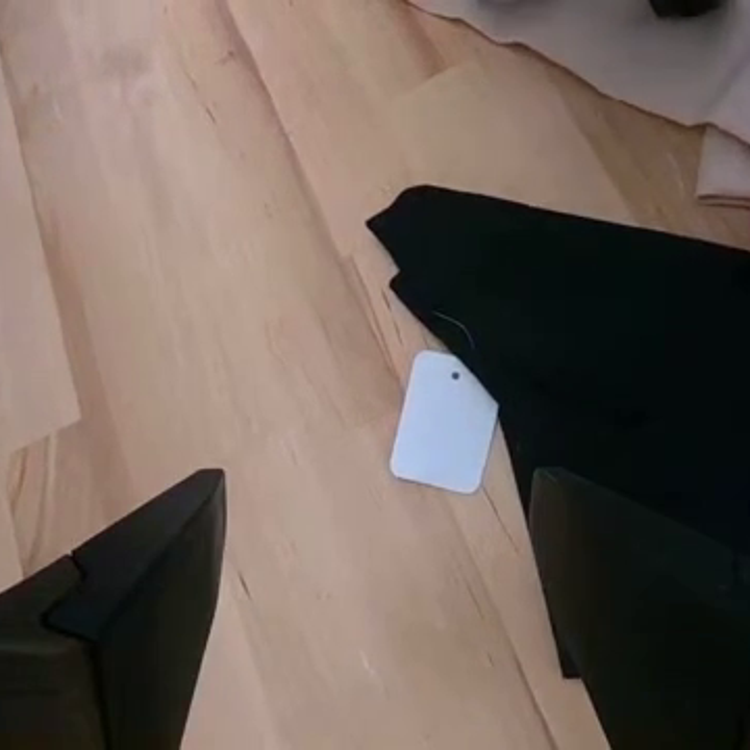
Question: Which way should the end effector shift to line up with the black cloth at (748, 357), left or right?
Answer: right

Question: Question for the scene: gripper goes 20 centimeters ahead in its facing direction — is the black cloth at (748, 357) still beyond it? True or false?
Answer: false

